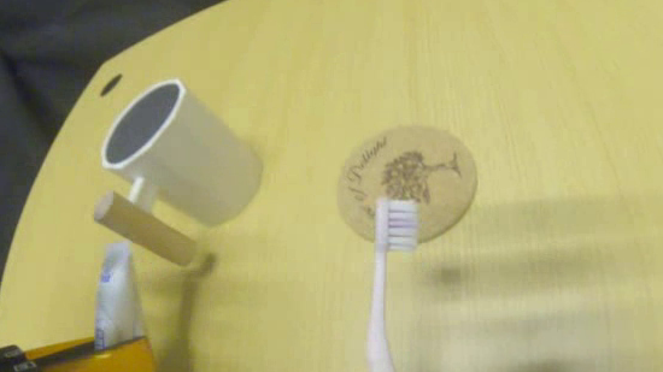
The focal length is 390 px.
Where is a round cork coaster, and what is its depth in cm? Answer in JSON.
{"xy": [412, 163], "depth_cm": 26.0}
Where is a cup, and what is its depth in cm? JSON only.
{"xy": [176, 153], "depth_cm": 21.3}
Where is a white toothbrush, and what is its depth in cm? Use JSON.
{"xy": [397, 217], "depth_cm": 15.3}
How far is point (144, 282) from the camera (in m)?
0.293
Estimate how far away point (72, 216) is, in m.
0.373
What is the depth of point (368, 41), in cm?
33.4
